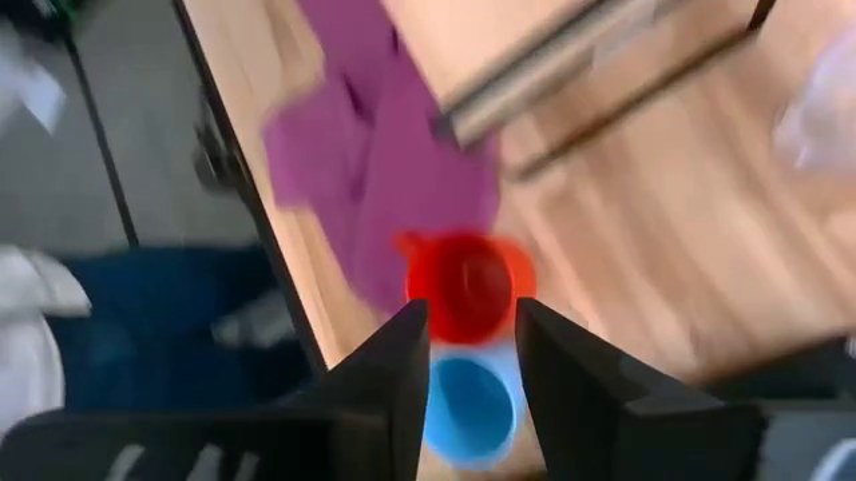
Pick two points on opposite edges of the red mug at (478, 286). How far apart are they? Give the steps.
True size ≈ 11.1 cm
Edge pixels: (407, 289), (535, 285)
Size in the image = √((535 − 407)² + (289 − 285)²) = 128 px
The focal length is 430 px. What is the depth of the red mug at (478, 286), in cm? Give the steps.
Depth = focal length × true size / size in the image = 430 × 11.1 / 128 = 37.3 cm
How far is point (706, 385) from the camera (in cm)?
32.4
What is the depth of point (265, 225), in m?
0.515
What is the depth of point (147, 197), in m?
1.967
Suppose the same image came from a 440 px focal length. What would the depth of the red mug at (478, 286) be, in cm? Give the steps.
Depth = focal length × true size / size in the image = 440 × 11.1 / 128 = 38.2 cm
